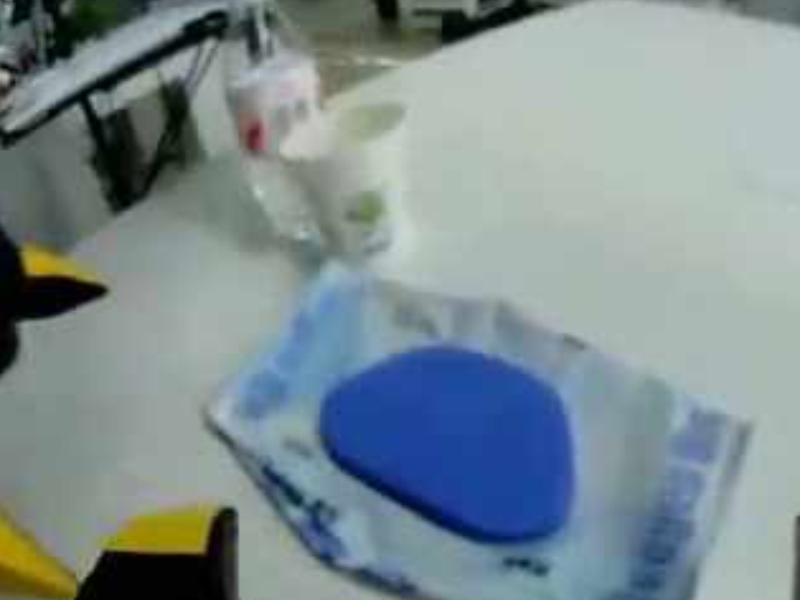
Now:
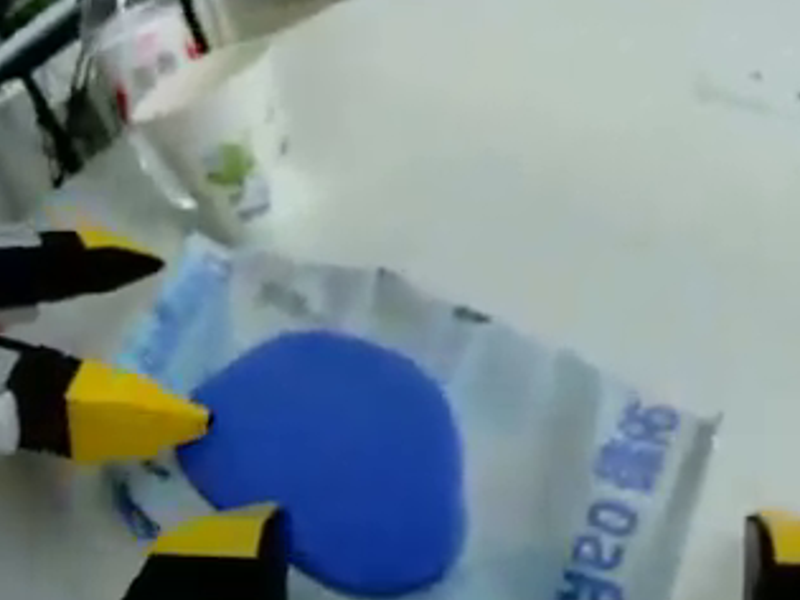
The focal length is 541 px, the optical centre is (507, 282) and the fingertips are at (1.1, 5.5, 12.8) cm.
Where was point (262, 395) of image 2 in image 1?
[396, 393]
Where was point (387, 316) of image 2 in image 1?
[506, 338]
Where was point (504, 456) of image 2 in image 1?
[603, 441]
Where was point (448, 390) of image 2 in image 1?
[560, 393]
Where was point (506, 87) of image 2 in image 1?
[583, 163]
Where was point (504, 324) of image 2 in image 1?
[600, 352]
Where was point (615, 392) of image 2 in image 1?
[683, 401]
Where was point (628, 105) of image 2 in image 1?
[683, 186]
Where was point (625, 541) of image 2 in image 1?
[695, 495]
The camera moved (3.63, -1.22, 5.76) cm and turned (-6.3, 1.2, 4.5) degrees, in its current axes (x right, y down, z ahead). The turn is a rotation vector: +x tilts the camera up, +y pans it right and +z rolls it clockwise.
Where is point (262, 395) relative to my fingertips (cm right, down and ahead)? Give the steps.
Match in image 1: (396, 393)
Lens distortion: too large to triangulate
Estimated depth ≈ 16.2 cm
Right of the camera ≈ -8.0 cm
Down from the camera ≈ 3.7 cm
Offset = (right, down, depth) - fingertips = (-8.0, 3.7, 16.2) - (1.1, 5.5, 12.8) = (-9.1, -1.8, 3.4) cm
Between the fingers? no
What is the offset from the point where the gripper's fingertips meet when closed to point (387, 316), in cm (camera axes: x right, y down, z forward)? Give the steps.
Match in image 1: (506, 338)
Lens distortion: small
With the camera's turn undone = (506, 338) rotated by (6.3, -1.2, -4.5) degrees = (497, 279)
Shift in x = 497 - 387 = 110 px
Pixels from centre = 497 - 507 = -10 px
Depth = (focal length · move right - pixels from centre · move ahead) / shift = (541 · 3.63 - (-10) · 5.76) / 110 = (1963.83 - (-57.6)) / 110 = 2021.43 / 110 = 18.4 cm
Right of the camera = (x - centre x) · depth / focal length = (387 - 507) · 18.4 / 541 = -4.1 cm
Down from the camera = (y - centre y) · depth / focal length = (316 - 282) · 18.4 / 541 = 1.2 cm
Offset = (right, down, depth) - fingertips = (-4.1, 1.2, 18.4) - (1.1, 5.5, 12.8) = (-5.2, -4.3, 5.6) cm
Between the fingers? no
